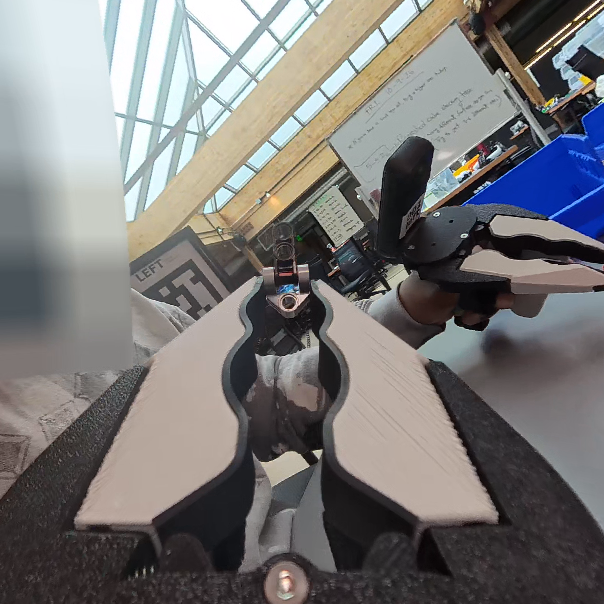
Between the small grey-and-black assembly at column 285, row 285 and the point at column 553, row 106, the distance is 246 inches.
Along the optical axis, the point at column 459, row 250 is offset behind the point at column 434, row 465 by 11 inches.
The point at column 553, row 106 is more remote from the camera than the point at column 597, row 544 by 199 inches.
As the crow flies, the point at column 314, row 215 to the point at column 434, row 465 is 105 inches.
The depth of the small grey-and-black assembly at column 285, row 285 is 6 inches.
